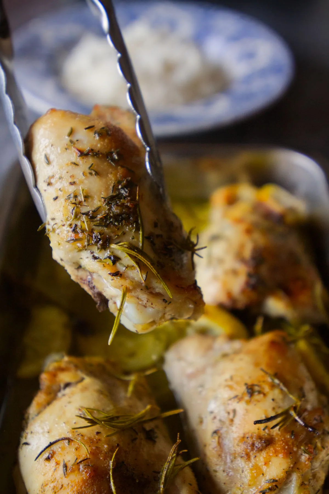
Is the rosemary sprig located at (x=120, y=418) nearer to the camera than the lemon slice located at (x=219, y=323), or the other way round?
the rosemary sprig

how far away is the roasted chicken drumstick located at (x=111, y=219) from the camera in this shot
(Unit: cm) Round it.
25 cm

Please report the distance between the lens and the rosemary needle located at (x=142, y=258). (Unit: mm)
246 mm

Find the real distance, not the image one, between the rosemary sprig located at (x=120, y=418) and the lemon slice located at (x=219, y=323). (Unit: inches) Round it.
4 in

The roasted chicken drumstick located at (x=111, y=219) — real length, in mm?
100 mm

